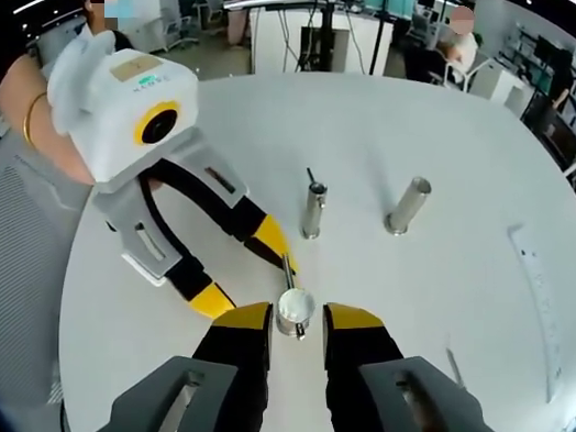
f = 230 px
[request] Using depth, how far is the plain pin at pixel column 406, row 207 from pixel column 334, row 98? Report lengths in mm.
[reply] About 266 mm.
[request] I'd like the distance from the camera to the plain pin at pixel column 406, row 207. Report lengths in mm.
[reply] About 188 mm.
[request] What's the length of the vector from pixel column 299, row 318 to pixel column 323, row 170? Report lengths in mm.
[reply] About 186 mm.
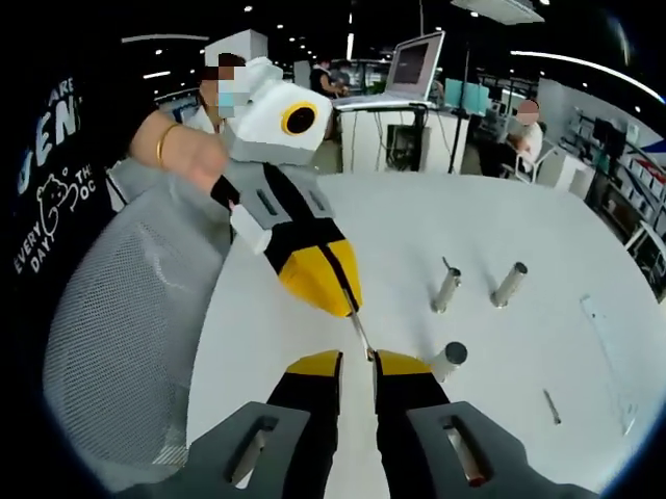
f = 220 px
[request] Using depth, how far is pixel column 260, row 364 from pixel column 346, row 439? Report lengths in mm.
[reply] About 111 mm.
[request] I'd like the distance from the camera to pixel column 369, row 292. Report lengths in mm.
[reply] About 257 mm.
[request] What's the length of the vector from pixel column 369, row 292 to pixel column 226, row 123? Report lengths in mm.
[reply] About 225 mm.
